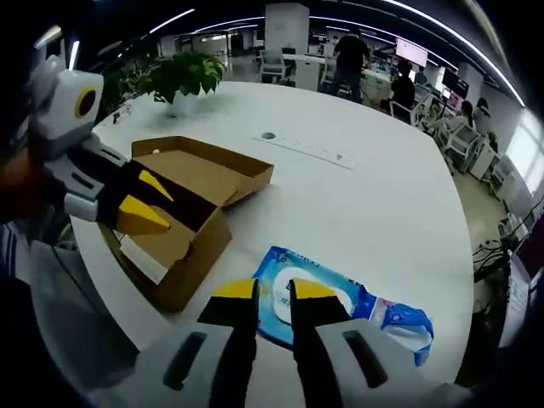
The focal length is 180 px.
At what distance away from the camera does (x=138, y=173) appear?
14.0cm

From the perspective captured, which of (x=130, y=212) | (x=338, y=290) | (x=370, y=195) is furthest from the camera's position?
(x=370, y=195)

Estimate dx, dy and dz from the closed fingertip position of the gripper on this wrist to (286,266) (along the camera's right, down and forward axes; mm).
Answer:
(7, 33, 103)

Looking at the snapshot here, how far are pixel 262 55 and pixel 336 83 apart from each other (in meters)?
1.51

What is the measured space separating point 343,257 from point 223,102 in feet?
2.60

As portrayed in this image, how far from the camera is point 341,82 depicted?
210.6 cm

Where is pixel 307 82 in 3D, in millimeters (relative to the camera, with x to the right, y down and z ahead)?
(589, -2012, 2526)

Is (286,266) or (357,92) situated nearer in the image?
(286,266)

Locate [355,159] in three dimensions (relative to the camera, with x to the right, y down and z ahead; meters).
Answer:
(0.228, -0.115, 0.445)

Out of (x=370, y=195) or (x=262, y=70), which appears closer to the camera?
(x=370, y=195)

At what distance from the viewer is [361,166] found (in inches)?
16.79

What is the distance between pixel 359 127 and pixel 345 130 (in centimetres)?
8.7

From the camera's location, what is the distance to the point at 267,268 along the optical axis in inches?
8.94

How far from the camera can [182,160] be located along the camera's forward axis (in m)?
0.37

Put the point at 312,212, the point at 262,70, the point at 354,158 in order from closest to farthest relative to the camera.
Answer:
the point at 312,212
the point at 354,158
the point at 262,70

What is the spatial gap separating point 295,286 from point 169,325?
0.801 ft

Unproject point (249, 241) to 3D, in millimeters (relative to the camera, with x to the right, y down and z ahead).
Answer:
(-39, 69, 295)

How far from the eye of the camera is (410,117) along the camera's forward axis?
1.51 metres

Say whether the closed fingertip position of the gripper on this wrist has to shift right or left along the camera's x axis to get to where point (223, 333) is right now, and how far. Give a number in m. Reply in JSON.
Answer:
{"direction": "left", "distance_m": 0.029}

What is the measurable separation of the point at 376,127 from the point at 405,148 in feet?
0.51

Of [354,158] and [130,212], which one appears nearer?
[130,212]

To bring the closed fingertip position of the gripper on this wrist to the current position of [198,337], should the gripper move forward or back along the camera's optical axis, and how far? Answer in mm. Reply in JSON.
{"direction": "back", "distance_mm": 80}

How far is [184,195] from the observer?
268 millimetres

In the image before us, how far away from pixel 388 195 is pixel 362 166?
10.8 cm

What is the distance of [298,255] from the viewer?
23.8 centimetres

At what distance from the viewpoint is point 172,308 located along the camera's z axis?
19.2cm

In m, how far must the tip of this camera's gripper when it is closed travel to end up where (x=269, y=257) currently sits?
0.11
